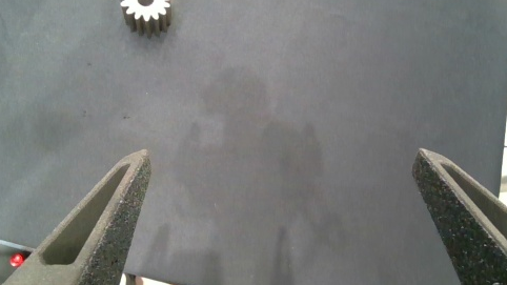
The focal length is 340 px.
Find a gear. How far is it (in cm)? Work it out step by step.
Location: (151, 21)
Opposite edges: (123, 12), (170, 12)
Span in pixels = 170 − 123 = 47 px
Physical span ≈ 4.0 cm
Distance = focal length × physical span / span in pixels = 340 × 4.0 / 47 = 28.9 cm
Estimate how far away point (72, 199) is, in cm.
28.0
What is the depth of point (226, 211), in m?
0.303
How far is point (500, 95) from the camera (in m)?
0.381
